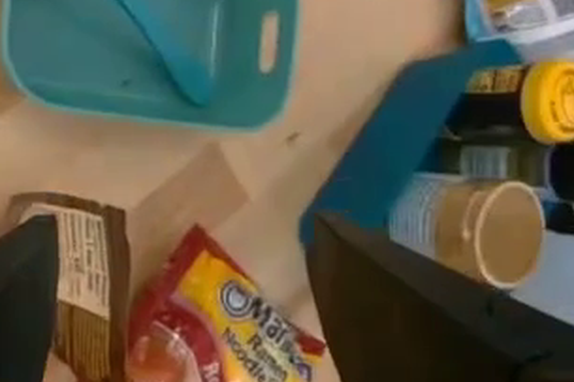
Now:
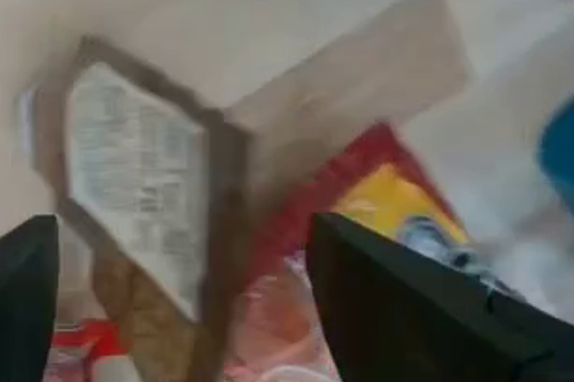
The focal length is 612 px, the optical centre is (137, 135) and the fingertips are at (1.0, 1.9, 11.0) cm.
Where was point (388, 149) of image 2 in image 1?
[203, 240]
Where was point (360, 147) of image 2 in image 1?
[187, 242]
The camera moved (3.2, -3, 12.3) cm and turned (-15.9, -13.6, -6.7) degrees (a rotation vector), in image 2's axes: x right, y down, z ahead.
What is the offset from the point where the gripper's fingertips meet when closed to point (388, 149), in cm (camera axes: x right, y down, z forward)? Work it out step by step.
In image 1: (203, 240)
Lens distortion: small
Corrected for the turn = (203, 240) rotated by (15.9, 13.6, 6.7) degrees = (352, 86)
Shift in y = 86 - 149 = -63 px
Pixels from centre = 86 - 135 = -49 px
Depth = (focal length * move down - pixels from centre * move ahead) / shift = (612 * (-3) - (-49) * 12.3) / (-63) = (-1836 - (-602.7)) / (-63) = -1233.3 / (-63) = 19.6 cm
Right of the camera = (x - centre x) * depth / focal length = (388 - 137) * 19.6 / 612 = 8.0 cm
Down from the camera = (y - centre y) * depth / focal length = (149 - 135) * 19.6 / 612 = 0.4 cm
Offset = (right, down, depth) - fingertips = (8.0, 0.4, 19.6) - (1.0, 1.9, 11.0) = (7.0, -1.5, 8.6) cm
Between the fingers? no
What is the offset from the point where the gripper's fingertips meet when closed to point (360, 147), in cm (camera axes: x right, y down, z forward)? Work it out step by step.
In image 1: (187, 242)
Lens distortion: small
Corrected for the turn = (187, 242) rotated by (15.9, 13.6, 6.7) degrees = (335, 86)
Shift in y = 86 - 147 = -61 px
Pixels from centre = 86 - 135 = -49 px
Depth = (focal length * move down - pixels from centre * move ahead) / shift = (612 * (-3) - (-49) * 12.3) / (-61) = (-1836 - (-602.7)) / (-61) = -1233.3 / (-61) = 20.2 cm
Right of the camera = (x - centre x) * depth / focal length = (360 - 137) * 20.2 / 612 = 7.4 cm
Down from the camera = (y - centre y) * depth / focal length = (147 - 135) * 20.2 / 612 = 0.4 cm
Offset = (right, down, depth) - fingertips = (7.4, 0.4, 20.2) - (1.0, 1.9, 11.0) = (6.4, -1.5, 9.2) cm
Between the fingers? no
